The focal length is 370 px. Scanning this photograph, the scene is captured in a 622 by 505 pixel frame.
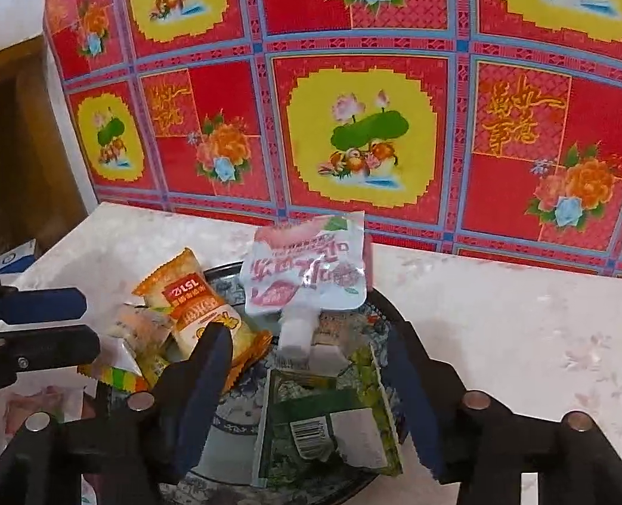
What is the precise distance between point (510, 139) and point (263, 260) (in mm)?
181

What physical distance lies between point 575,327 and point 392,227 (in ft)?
0.541

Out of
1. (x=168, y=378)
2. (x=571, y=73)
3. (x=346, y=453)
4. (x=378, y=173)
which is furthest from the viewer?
(x=378, y=173)

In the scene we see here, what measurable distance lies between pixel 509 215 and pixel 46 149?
1.773 ft

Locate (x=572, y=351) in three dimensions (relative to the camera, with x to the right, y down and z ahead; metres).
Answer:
(0.160, 0.063, 0.177)

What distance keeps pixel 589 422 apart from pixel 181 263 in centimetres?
23.3

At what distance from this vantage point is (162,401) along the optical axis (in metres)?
0.078

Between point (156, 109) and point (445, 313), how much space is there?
31.0cm

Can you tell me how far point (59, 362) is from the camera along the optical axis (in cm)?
13.0

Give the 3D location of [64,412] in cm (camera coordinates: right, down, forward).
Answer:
(-12.3, 8.2, 14.0)

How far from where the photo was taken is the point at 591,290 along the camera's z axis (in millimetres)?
212

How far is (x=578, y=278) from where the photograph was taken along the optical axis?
225 mm

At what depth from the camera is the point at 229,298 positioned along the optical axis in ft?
0.794

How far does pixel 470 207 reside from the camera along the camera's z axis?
256 mm

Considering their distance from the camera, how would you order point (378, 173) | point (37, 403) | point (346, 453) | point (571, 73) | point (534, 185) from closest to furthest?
point (346, 453) → point (37, 403) → point (571, 73) → point (534, 185) → point (378, 173)

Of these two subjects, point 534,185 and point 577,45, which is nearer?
point 577,45

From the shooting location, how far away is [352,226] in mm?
214

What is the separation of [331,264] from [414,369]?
10.8 centimetres

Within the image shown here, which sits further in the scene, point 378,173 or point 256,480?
point 378,173

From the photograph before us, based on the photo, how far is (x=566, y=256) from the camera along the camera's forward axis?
24.2 centimetres

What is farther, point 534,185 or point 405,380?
point 534,185

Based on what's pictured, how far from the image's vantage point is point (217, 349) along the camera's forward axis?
0.106 metres

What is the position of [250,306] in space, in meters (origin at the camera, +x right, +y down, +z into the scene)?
(-0.033, 0.030, 0.197)
